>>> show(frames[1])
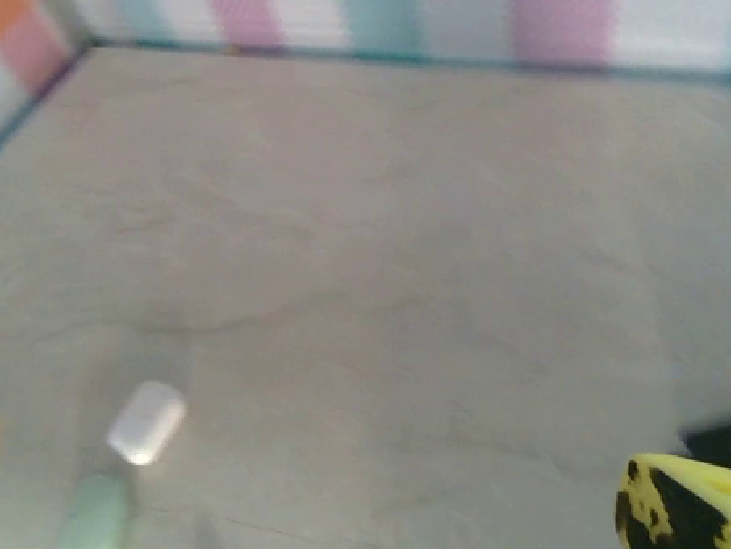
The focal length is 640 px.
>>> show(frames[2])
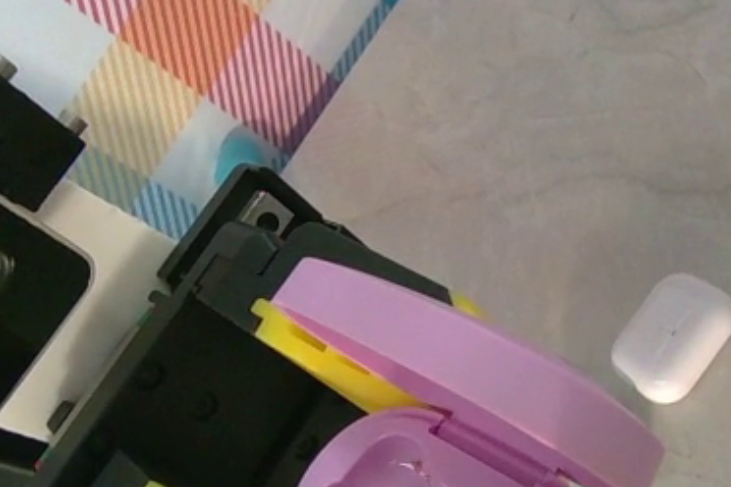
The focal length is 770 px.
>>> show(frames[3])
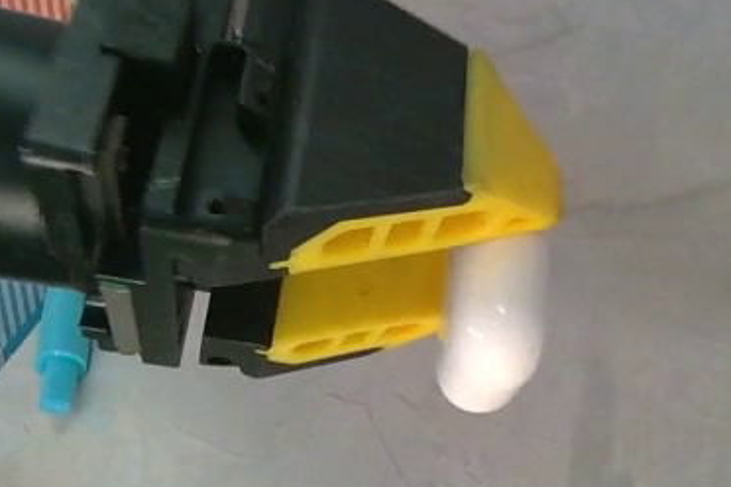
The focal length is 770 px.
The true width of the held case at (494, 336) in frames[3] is 2.1 cm.
